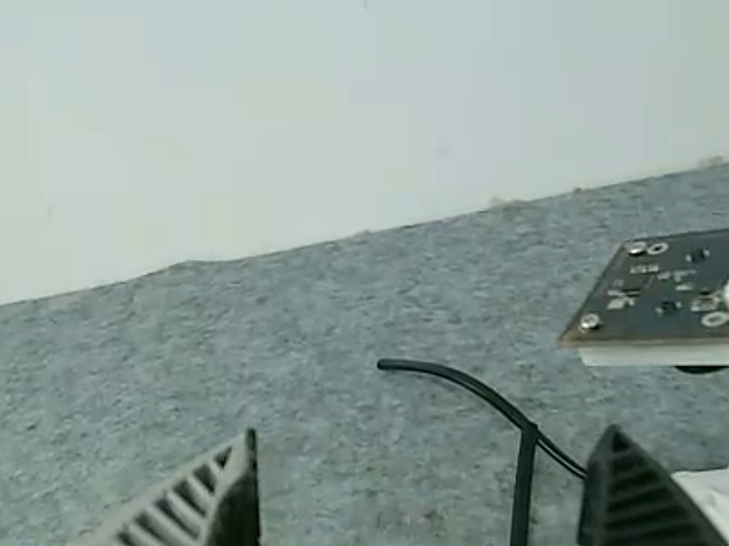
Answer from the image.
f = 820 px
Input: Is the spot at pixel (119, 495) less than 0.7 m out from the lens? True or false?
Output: true
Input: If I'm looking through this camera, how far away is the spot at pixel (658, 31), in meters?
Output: 0.418
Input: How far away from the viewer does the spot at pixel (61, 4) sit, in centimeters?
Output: 39.4
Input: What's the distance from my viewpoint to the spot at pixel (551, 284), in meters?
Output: 0.393
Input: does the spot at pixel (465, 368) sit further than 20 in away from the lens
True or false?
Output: false
